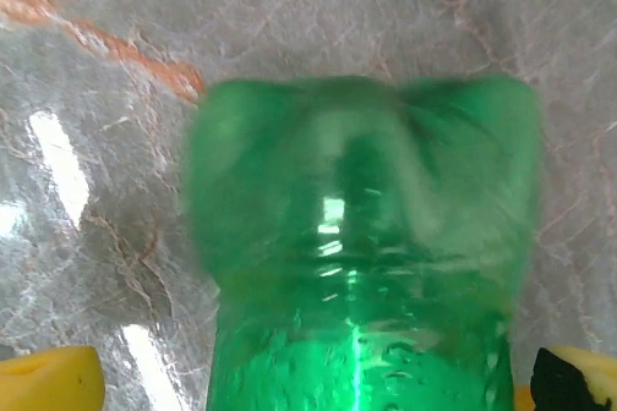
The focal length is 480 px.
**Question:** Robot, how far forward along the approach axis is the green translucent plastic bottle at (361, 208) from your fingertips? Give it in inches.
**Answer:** 0.3 inches

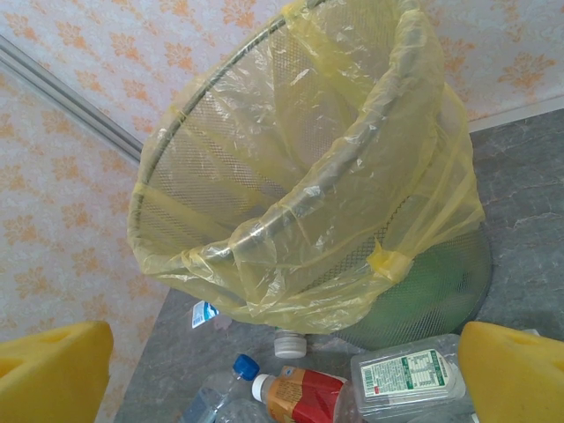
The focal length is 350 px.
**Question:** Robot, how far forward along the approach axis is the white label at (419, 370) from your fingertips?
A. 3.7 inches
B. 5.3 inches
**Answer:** B

